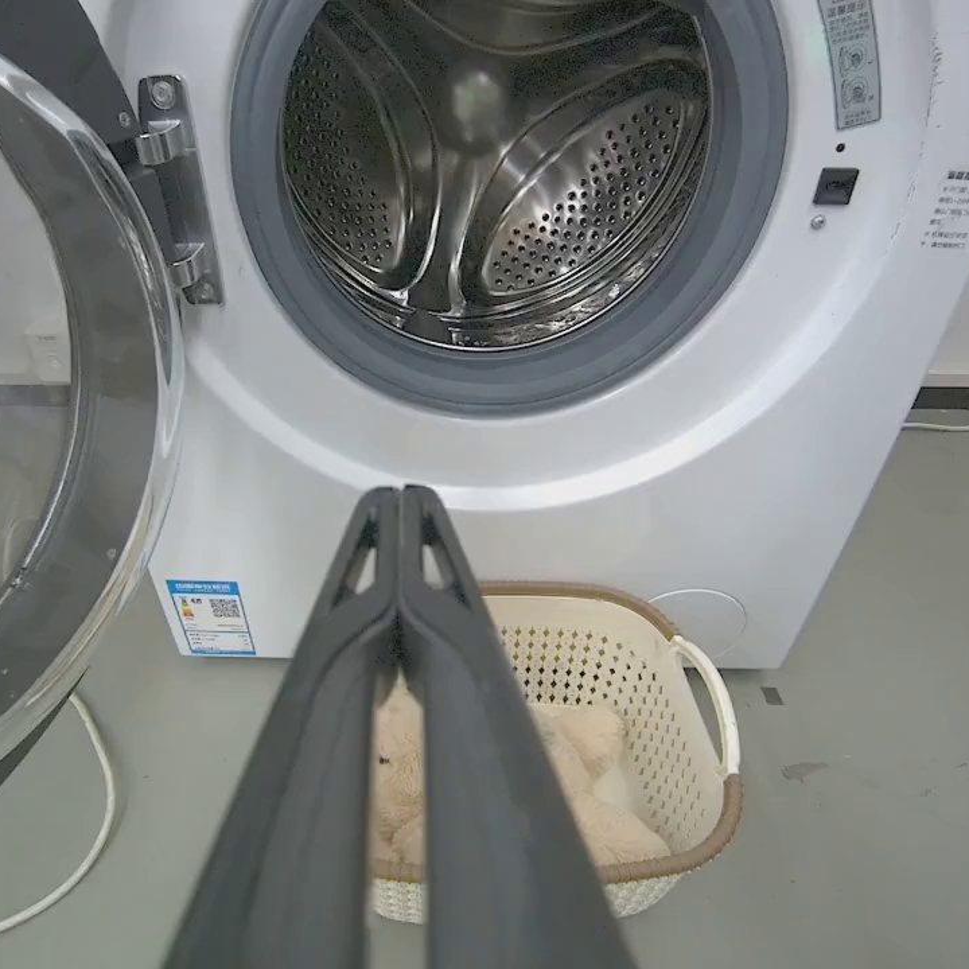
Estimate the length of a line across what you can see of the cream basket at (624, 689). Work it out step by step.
Actual size: about 23.1 cm
Edges: (581, 585), (697, 866)
Size in pixels = sqrt((697 - 581)^2 + (866 - 585)^2) = 304 px
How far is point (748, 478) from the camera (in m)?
0.503
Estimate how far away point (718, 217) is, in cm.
41.6
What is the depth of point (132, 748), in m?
0.628
